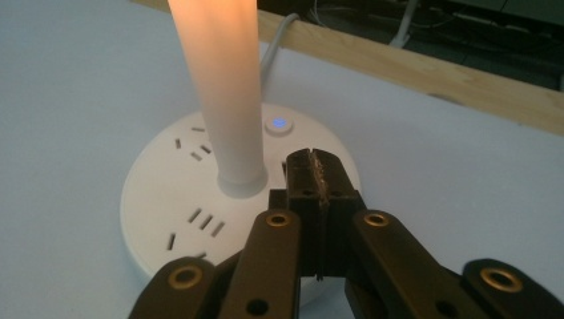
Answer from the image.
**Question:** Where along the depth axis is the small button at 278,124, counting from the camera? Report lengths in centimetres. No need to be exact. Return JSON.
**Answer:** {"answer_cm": 16}

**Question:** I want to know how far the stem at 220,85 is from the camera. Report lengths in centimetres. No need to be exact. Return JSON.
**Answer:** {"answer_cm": 9}

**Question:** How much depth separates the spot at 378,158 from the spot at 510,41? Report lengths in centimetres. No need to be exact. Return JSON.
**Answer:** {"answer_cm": 138}

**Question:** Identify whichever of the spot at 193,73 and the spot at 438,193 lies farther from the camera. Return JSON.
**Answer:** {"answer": "spot at 438,193"}

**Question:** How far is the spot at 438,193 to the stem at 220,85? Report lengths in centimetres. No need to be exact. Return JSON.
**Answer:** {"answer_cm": 15}

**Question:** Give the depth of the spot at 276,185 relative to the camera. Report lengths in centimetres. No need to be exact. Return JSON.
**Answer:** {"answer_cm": 13}

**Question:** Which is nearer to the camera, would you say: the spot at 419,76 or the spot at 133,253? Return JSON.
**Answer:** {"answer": "spot at 133,253"}

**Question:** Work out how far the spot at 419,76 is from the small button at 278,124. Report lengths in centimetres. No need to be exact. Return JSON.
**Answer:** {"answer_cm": 20}

